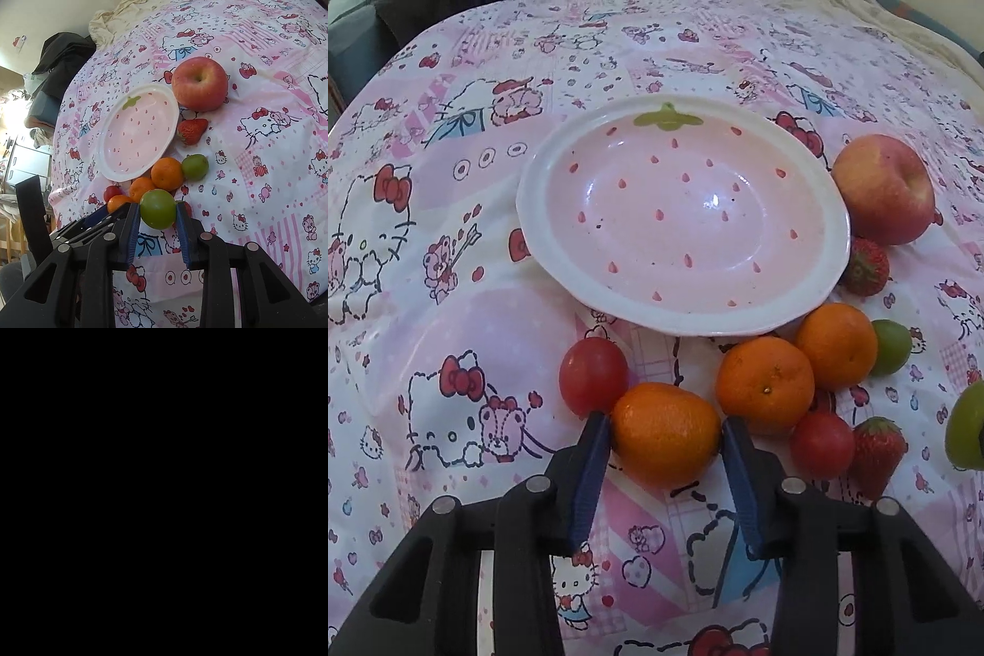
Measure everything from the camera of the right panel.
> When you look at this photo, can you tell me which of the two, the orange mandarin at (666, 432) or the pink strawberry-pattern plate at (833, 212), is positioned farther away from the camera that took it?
pink strawberry-pattern plate
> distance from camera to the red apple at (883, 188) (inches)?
5.9
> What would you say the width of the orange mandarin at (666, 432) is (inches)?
1.5
